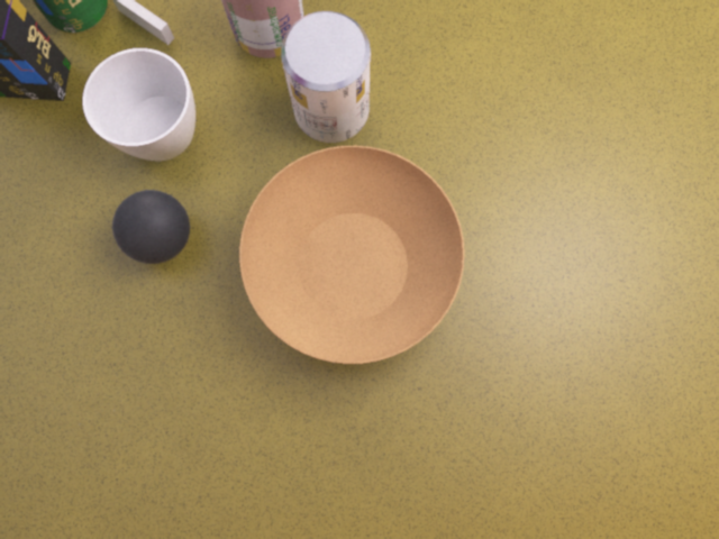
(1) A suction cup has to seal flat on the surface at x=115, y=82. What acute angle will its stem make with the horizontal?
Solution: about 9°
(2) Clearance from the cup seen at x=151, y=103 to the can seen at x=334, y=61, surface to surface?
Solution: about 87 mm
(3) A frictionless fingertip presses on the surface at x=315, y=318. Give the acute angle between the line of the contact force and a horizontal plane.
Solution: about 46°
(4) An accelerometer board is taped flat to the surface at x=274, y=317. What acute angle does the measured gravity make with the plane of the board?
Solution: about 31°
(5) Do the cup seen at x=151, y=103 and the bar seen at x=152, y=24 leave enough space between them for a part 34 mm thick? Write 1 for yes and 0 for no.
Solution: 1
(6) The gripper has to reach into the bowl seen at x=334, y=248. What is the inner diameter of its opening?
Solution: about 187 mm
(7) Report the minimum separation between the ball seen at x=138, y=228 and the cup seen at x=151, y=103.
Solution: about 33 mm
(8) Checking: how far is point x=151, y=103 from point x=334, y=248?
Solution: about 235 mm
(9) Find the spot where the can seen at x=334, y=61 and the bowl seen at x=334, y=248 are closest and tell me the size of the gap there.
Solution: about 30 mm
